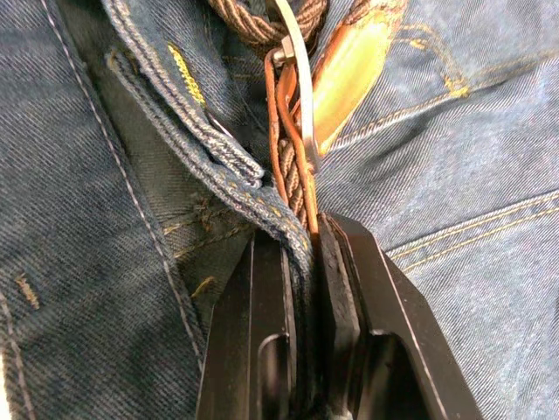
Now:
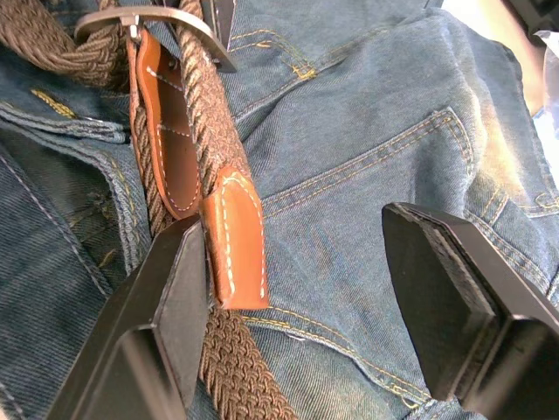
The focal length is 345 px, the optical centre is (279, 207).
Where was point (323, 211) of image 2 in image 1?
[458, 274]
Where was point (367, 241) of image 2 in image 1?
[505, 322]
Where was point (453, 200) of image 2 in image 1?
out of view
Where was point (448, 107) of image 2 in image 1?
out of view
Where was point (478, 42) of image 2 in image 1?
out of view
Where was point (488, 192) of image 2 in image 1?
out of view
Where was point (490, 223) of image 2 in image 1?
out of view
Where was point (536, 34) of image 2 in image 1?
out of view
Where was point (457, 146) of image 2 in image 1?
out of view
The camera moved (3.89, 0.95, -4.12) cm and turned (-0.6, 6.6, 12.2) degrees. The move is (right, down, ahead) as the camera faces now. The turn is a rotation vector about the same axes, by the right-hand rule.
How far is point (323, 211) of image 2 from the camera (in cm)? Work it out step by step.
Match in image 1: (458, 274)
Lens distortion: small
Corrected for the turn = (458, 274) rotated by (0.6, -6.6, -12.2) degrees = (419, 234)
Disparity in x = 419 − 323 = 96 px
Pixels from centre = 419 − 279 = 140 px
Depth = (focal length × move right − pixels from centre × move ahead) ÷ disparity = (345 × 3.89 − 140 × (-4.12)) ÷ 96 = (1342.05 − (-576.8)) ÷ 96 = 1918.85 ÷ 96 = 20.0 cm
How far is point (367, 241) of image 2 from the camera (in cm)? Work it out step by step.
Match in image 1: (505, 322)
Lens distortion: small
Corrected for the turn = (505, 322) rotated by (0.6, -6.6, -12.2) degrees = (469, 268)
Disparity in x = 469 − 367 = 102 px
Pixels from centre = 469 − 279 = 190 px
Depth = (focal length × move right − pixels from centre × move ahead) ÷ disparity = (345 × 3.89 − 190 × (-4.12)) ÷ 102 = (1342.05 − (-782.8)) ÷ 102 = 2124.85 ÷ 102 = 20.8 cm
